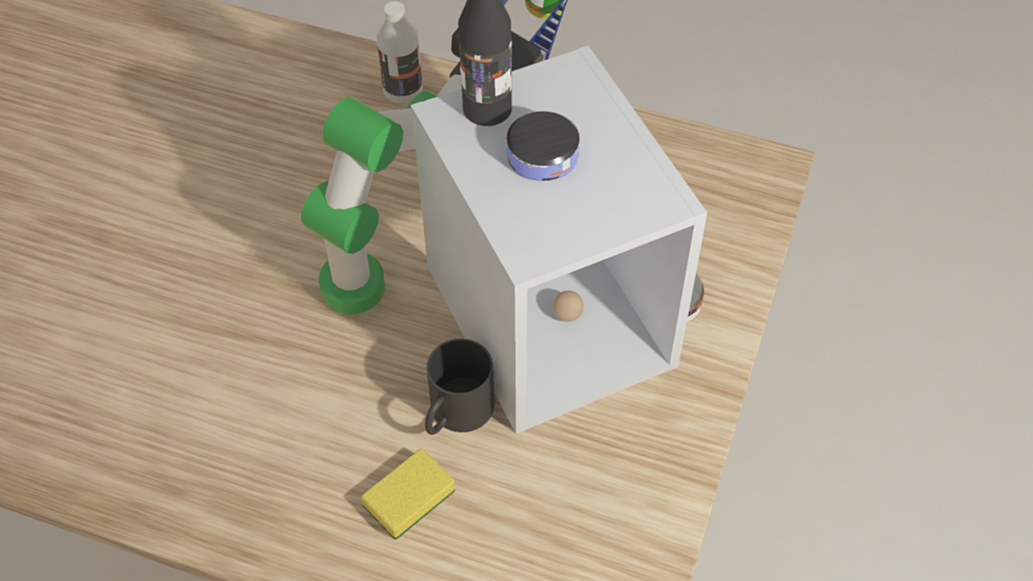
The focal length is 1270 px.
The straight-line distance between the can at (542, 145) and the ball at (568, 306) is 1 foot.
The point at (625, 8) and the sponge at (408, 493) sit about 7 feet from each other.
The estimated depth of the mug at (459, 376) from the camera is 6 feet.
